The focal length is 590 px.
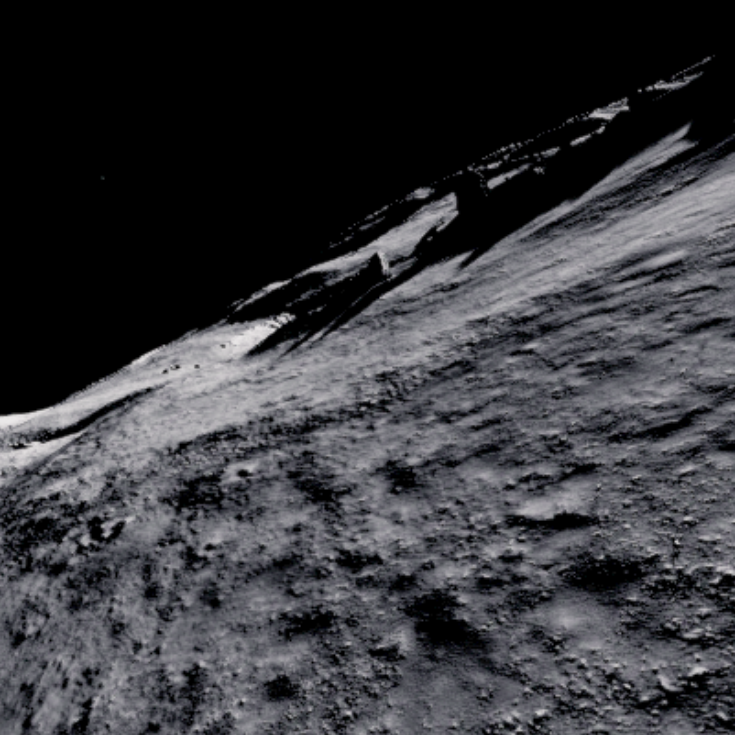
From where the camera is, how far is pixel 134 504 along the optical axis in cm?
1907

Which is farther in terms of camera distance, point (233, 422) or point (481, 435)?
point (233, 422)

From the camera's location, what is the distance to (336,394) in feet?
65.6

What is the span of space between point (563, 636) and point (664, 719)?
49.1 inches

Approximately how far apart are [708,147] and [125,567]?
27524 mm

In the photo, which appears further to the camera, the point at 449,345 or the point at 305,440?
the point at 449,345

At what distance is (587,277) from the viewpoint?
1738 centimetres

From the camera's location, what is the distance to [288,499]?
13236 millimetres

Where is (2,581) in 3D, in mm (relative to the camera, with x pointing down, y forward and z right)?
(6559, 17997, -11215)

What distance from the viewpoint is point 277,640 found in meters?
8.45

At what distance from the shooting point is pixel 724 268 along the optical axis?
39.0 feet

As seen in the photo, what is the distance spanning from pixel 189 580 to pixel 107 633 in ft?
6.10

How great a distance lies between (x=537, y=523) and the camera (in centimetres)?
759

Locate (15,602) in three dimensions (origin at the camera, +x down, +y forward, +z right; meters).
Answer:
(6.37, 16.00, -9.60)

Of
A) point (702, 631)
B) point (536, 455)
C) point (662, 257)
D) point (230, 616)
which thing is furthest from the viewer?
point (662, 257)

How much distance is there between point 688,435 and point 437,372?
9.16 m

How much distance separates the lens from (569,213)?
31809 millimetres

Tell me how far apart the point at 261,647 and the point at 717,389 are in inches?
286

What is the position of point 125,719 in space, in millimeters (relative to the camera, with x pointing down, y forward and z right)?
(5204, 8833, -3599)

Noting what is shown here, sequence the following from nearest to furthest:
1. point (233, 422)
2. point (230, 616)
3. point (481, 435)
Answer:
point (230, 616), point (481, 435), point (233, 422)

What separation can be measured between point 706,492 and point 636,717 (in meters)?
2.70

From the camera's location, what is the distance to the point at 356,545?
9608mm

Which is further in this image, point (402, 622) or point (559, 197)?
point (559, 197)
